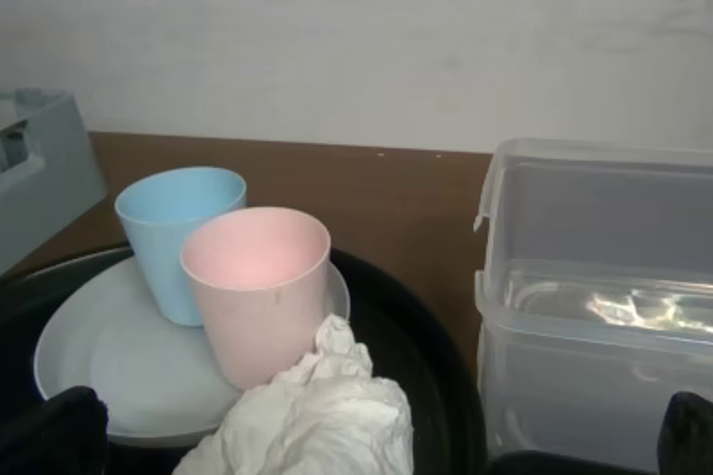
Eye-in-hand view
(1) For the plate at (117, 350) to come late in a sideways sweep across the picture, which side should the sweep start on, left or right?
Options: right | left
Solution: right
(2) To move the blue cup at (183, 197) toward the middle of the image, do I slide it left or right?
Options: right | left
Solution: right
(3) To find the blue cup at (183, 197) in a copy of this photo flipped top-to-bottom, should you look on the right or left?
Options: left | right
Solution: left
